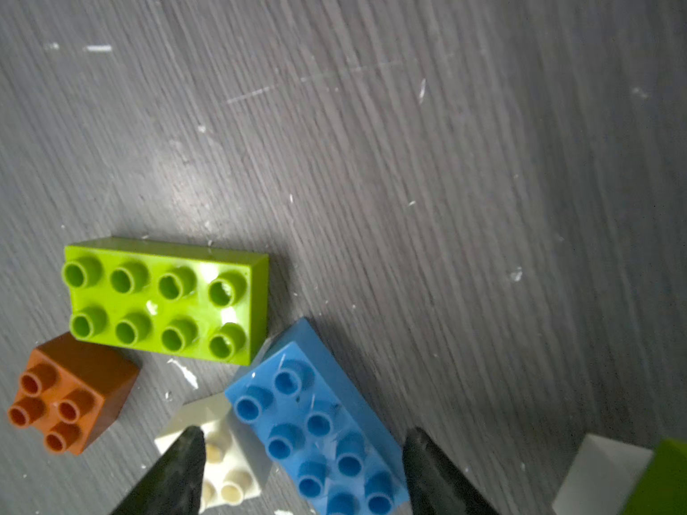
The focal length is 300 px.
Which way the lime green brick near [160, 297] moves to reach the blue brick near [294, 396], left or right in the image: right.
Gripper direction (vertical, image) to get away from the lime green brick near [160, 297]: down.
Considering only the image's vertical axis, the way the lime green brick near [160, 297] lies from the blue brick near [294, 396] is up.
